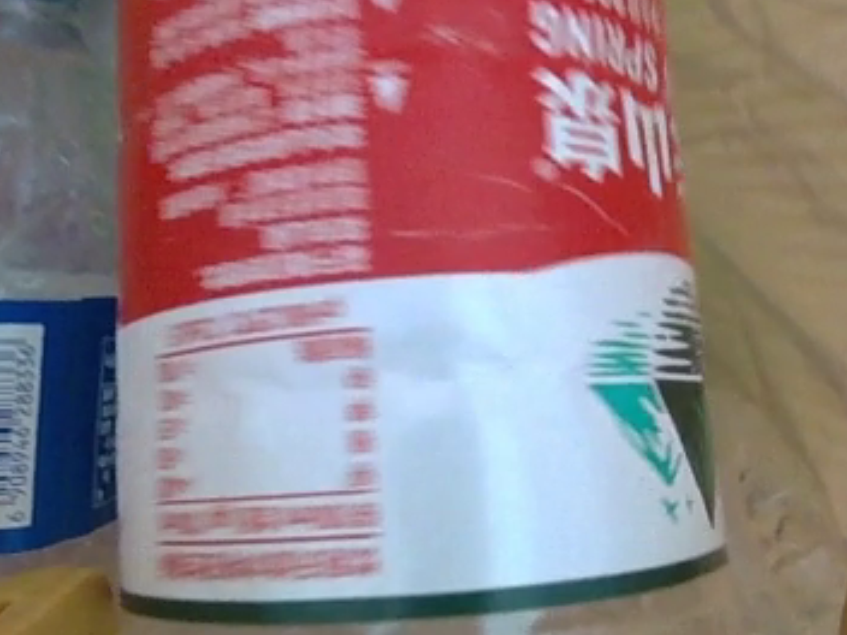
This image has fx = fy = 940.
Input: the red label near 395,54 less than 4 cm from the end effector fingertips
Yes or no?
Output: No
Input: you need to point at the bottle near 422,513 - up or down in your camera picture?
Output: Up
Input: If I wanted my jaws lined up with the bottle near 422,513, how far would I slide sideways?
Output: Left: 0.4 cm
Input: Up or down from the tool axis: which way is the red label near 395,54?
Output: Up
